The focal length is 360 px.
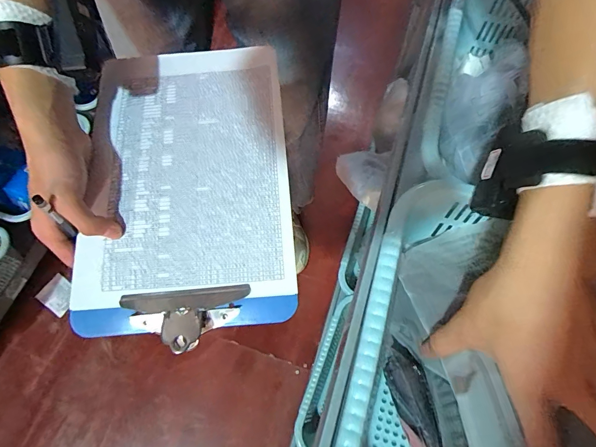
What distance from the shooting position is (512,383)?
25.8 cm

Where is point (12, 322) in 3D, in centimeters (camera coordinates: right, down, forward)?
(-67.7, 23.3, 84.4)

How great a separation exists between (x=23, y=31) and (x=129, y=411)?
0.858 metres

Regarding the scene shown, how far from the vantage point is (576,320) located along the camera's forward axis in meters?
0.229

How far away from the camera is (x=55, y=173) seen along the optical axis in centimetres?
31.0

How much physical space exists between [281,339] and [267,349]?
4.3cm

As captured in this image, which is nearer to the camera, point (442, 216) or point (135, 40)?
point (442, 216)

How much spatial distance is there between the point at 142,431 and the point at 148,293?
711 mm

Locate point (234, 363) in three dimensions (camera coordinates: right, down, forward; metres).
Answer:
(-0.168, 0.365, 0.954)

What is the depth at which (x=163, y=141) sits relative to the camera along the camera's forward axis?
0.388 metres

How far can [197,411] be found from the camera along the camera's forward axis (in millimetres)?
904

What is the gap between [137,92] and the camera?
41.0 cm

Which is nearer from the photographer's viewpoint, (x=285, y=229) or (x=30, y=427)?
(x=285, y=229)

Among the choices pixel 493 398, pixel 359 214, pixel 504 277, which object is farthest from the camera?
pixel 359 214

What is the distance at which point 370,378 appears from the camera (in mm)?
261

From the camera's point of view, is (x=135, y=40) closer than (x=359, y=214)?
Yes

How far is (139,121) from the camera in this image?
39.5cm

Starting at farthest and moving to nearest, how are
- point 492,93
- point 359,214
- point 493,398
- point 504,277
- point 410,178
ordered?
1. point 359,214
2. point 410,178
3. point 492,93
4. point 493,398
5. point 504,277

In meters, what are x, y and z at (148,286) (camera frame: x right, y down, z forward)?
(-0.143, 0.060, 0.344)

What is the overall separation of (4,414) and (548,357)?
1066mm

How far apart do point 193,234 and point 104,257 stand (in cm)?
8.7

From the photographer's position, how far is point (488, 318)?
0.253 metres

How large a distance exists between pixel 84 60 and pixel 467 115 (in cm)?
38.4
